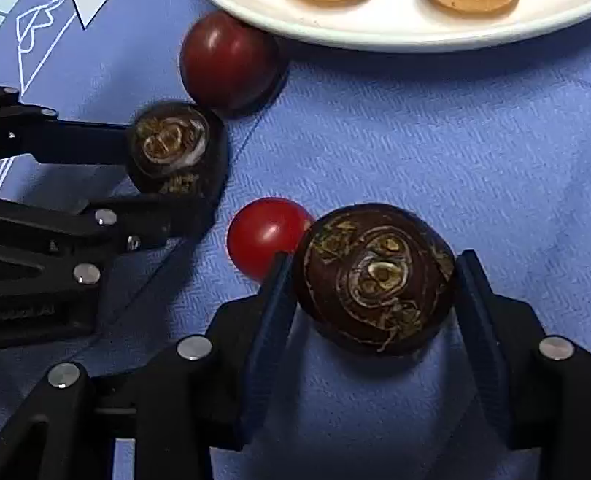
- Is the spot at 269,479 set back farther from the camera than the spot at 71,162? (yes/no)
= no
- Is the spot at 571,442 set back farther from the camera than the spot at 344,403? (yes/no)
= no
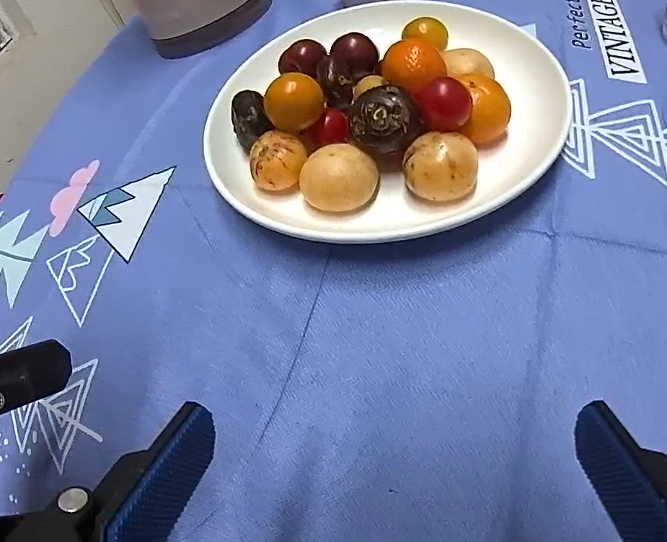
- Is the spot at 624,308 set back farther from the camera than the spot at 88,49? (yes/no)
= no
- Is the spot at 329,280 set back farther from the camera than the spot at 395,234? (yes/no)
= yes
